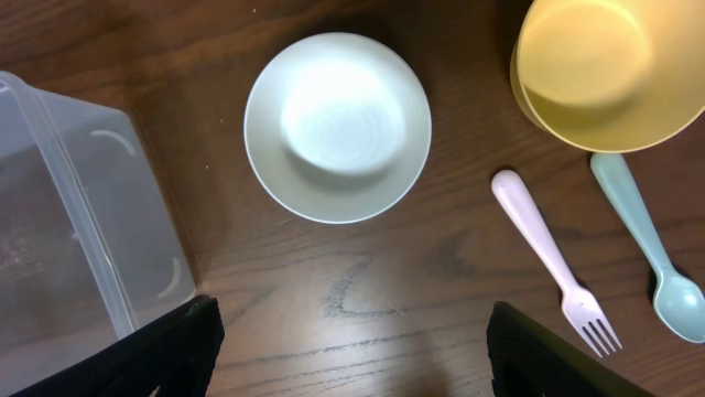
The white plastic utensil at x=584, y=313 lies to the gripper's right.
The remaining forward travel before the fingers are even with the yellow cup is 20 cm.
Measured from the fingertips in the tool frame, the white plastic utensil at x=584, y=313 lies 18 cm to the right, 12 cm down and 14 cm forward.
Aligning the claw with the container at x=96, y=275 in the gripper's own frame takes 14 cm to the left and 5 cm down.
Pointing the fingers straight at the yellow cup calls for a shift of 18 cm to the right and 6 cm up.
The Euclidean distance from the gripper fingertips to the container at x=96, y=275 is 17 cm.
